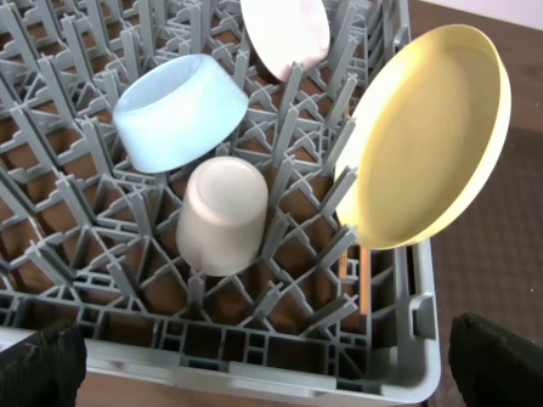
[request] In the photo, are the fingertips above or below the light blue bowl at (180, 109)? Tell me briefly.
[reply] The fingertips appear below the light blue bowl at (180, 109) in the photo.
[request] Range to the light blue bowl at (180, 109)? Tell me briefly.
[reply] Roughly 29.3 centimeters from the viewpoint.
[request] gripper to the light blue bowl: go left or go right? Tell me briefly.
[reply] left
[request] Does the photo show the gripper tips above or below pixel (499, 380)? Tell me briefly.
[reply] In the photo, the gripper tips are above pixel (499, 380).
